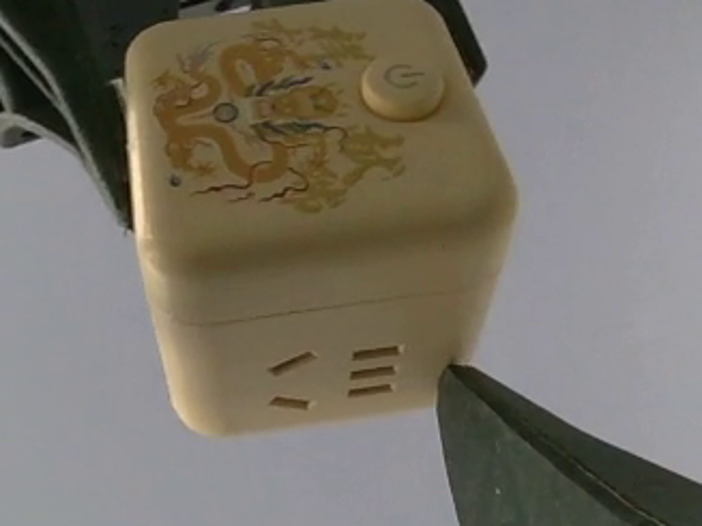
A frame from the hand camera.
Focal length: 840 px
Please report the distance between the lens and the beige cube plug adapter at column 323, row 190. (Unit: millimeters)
119mm
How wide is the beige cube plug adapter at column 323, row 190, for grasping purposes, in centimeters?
5.5cm
